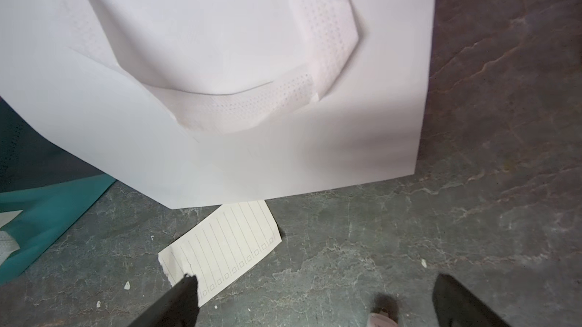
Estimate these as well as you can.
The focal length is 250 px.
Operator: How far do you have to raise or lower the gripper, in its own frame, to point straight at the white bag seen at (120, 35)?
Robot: Up by 82 millimeters.
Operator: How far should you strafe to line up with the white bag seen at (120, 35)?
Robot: Left by 93 millimeters.
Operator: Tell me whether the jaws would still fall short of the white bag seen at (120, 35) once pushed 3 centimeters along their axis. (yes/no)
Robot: Yes.
